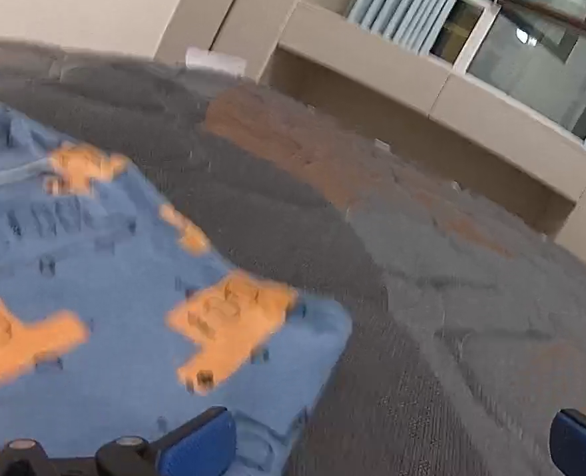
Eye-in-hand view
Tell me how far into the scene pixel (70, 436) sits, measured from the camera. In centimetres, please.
About 13.1 cm
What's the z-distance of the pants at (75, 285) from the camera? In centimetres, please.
About 19.7 cm
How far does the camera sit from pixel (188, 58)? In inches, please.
About 49.5 in
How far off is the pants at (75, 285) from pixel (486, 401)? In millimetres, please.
About 239 mm
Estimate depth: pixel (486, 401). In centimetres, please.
About 27.4 cm
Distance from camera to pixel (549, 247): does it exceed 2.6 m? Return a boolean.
False
